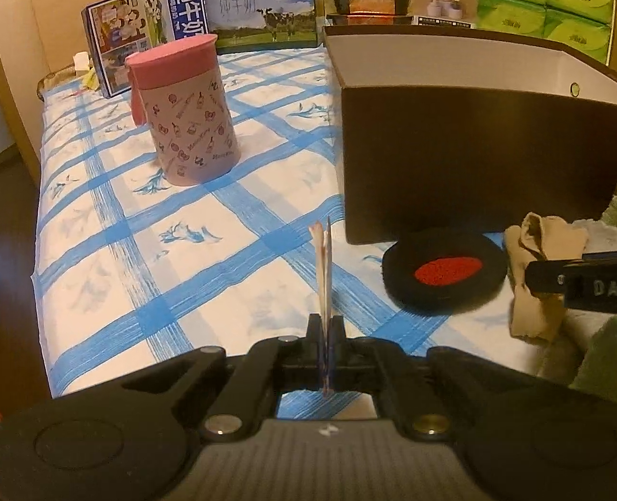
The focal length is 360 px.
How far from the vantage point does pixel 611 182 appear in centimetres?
21.0

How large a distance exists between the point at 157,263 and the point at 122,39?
2.080 feet

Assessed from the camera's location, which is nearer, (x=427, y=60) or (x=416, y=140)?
(x=416, y=140)

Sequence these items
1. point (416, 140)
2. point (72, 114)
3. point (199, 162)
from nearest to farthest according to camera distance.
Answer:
point (416, 140)
point (199, 162)
point (72, 114)

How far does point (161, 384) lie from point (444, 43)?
0.448m

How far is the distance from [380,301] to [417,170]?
0.287ft

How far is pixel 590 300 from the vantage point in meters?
0.122

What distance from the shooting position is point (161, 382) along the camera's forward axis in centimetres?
7.8

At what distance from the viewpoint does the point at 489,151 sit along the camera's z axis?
20.2 cm

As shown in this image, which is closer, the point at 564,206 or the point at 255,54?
the point at 564,206

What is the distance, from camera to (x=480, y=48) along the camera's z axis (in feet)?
1.178

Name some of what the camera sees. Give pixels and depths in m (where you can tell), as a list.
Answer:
- thin flat packet [323,268]
- blue-checked sheet [146,229]: 0.296 m
- pink lidded container [189,114]: 0.300 m
- beige cloth [535,247]: 0.202 m

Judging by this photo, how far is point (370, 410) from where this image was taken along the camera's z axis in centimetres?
17.1

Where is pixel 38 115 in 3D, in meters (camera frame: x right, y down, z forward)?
(-1.185, -0.562, 1.129)

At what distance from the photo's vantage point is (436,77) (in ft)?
1.291

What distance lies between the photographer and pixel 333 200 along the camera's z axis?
30.3cm

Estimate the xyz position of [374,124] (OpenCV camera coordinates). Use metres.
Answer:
(0.038, -0.073, 0.194)

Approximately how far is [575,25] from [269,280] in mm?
666
